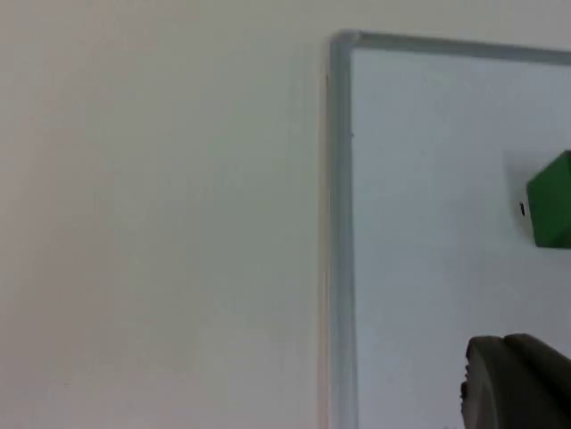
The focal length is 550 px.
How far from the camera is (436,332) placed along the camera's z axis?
34.4cm

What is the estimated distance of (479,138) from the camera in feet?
1.360

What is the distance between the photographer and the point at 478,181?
1.303ft

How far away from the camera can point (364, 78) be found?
431mm

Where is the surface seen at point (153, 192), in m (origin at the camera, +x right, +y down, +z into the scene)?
(-0.090, -0.021, 0.366)

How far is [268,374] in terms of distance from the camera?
0.322 metres

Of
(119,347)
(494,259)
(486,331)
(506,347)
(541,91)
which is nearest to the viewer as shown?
(506,347)

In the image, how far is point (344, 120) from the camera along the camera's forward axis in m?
0.410

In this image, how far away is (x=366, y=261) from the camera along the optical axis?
36.0 cm

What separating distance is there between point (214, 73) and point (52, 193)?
5.83 inches

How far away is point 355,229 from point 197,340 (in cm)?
12.7

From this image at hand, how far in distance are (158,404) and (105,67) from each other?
0.247 metres

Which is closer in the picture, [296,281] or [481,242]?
[296,281]

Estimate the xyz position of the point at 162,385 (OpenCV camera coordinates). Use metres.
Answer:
(-0.072, 0.091, 0.313)

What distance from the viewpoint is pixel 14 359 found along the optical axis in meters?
0.309

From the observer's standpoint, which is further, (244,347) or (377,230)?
(377,230)

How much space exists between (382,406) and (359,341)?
0.039 metres

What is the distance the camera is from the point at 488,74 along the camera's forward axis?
446 millimetres

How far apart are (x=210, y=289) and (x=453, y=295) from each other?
15.6 centimetres

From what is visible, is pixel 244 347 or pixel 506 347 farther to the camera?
pixel 244 347

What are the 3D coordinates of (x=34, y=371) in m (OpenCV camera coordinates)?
(-0.142, 0.082, 0.308)

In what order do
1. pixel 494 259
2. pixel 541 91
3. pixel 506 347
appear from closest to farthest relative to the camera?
pixel 506 347 < pixel 494 259 < pixel 541 91
